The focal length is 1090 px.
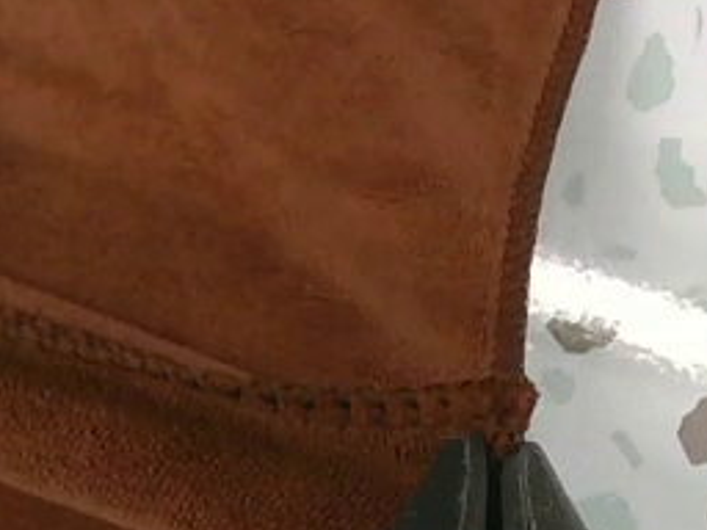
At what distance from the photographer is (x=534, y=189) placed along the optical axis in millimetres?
264

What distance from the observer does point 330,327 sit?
0.255 metres

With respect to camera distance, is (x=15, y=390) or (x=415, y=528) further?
(x=15, y=390)

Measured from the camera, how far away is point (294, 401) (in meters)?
0.177

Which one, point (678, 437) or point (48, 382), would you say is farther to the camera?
point (678, 437)

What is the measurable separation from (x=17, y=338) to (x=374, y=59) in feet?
0.384

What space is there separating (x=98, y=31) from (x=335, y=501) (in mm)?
142

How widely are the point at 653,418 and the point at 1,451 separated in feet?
0.512

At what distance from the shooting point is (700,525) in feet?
0.871

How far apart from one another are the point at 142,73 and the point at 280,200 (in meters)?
0.044

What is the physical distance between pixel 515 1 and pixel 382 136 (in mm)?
48

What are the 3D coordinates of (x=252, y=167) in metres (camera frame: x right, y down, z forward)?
(-0.023, -0.023, 0.263)

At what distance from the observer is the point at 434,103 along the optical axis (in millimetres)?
265

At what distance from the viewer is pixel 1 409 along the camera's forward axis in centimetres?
18.7

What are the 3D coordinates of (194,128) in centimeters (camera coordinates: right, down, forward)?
(-3.6, -3.2, 26.5)

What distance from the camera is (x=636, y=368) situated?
0.269 m

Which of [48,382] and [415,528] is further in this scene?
[48,382]

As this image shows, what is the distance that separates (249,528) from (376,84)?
12.4 centimetres

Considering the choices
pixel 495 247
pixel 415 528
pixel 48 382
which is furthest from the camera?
pixel 495 247

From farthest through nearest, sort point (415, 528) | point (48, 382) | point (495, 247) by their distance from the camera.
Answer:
point (495, 247), point (48, 382), point (415, 528)

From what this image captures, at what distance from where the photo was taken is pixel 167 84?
0.267m

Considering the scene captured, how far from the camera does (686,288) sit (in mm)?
269

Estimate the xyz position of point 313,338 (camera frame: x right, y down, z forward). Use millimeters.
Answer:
(-9, 17, 255)
